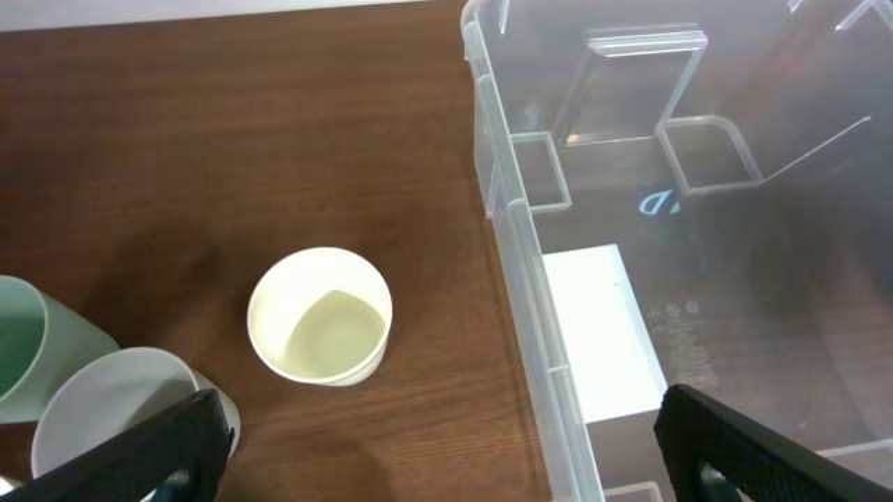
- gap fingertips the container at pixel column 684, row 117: 40.5 cm
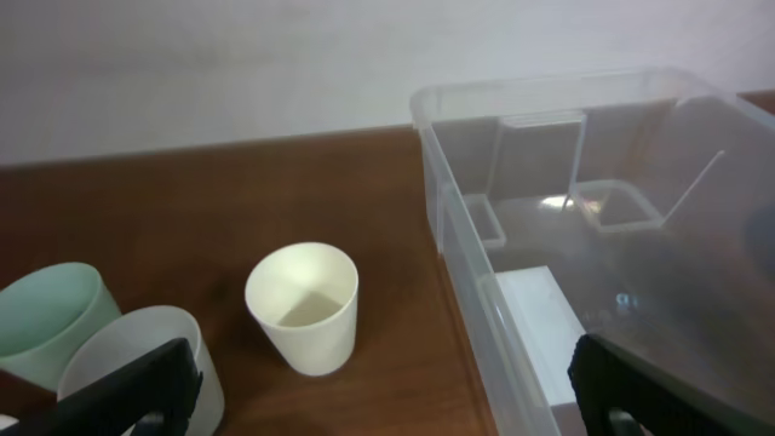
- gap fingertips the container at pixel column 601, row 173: 44.5 cm
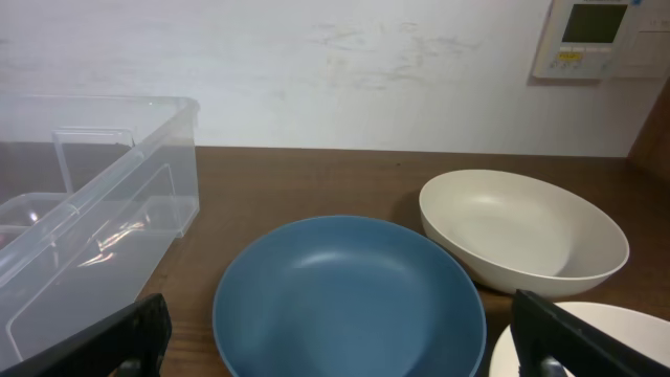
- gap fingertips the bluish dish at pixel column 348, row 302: 23.2 cm
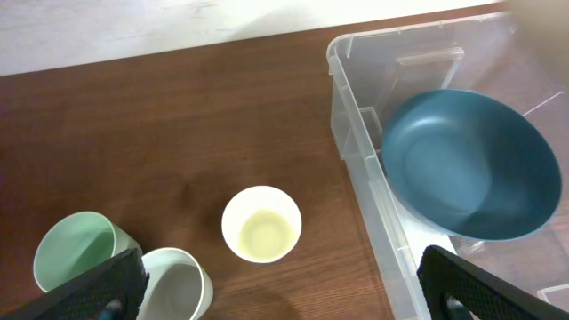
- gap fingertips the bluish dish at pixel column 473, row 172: 38.8 cm
